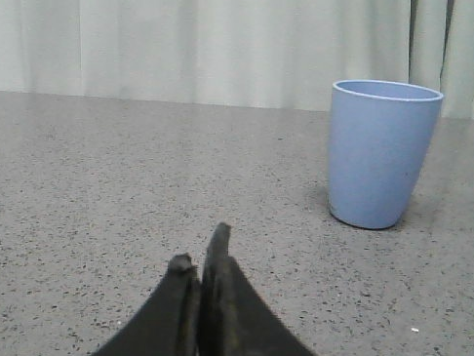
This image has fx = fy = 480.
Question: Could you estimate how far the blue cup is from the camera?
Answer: Depth: 340 millimetres.

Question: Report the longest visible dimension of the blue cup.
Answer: Roughly 122 millimetres.

